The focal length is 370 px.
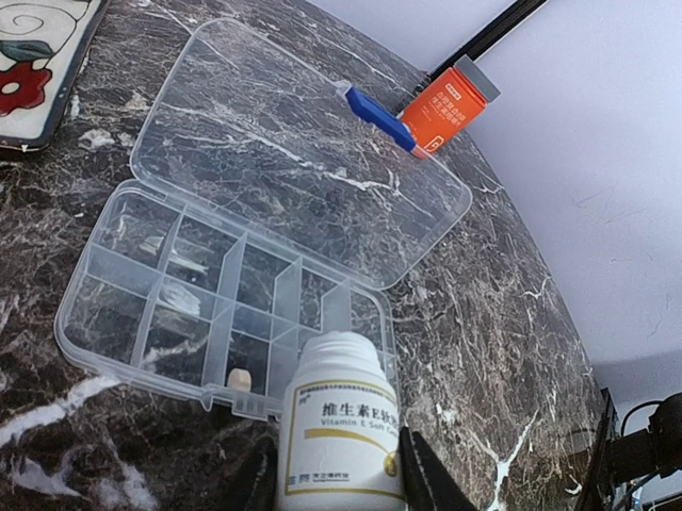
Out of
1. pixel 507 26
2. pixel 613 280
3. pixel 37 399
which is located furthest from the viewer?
pixel 507 26

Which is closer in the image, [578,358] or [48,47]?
[48,47]

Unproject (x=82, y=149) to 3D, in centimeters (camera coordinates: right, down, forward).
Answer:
(-10.3, -4.4, 12.2)

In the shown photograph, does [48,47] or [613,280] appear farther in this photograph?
[613,280]

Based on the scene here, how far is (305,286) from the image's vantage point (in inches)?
6.25

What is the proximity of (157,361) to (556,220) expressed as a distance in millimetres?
674

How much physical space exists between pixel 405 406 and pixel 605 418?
472 millimetres

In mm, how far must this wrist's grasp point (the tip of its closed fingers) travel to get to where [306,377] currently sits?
24

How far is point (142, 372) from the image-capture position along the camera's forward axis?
86mm

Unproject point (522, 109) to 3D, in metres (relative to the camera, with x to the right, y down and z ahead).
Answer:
(0.377, -0.293, 0.616)

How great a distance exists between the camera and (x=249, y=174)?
18.0 centimetres

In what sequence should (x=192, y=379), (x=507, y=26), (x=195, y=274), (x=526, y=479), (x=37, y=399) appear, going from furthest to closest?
(x=507, y=26), (x=526, y=479), (x=195, y=274), (x=192, y=379), (x=37, y=399)

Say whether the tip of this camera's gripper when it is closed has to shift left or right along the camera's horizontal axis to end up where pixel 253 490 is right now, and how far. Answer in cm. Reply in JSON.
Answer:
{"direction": "left", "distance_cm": 1.9}

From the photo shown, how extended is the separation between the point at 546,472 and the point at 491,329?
134 millimetres

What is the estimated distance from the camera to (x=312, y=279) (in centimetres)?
16.2

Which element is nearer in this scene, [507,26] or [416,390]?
[416,390]

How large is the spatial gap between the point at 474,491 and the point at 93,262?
21.5 cm

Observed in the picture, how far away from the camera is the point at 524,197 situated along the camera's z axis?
0.626 m

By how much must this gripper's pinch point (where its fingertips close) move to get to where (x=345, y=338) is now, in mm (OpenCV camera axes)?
(2, -30, 16)

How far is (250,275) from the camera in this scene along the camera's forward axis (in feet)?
0.480

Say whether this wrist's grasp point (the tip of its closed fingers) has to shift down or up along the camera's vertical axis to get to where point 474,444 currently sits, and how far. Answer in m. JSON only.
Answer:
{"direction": "down", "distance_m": 0.058}

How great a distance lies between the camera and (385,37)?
600 millimetres

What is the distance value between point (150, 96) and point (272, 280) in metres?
0.116

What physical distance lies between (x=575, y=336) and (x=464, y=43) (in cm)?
62.7

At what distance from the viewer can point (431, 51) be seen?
66.5 centimetres

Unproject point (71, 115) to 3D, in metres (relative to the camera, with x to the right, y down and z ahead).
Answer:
(-0.114, -0.062, 0.124)

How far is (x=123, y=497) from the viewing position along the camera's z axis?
3.02 inches
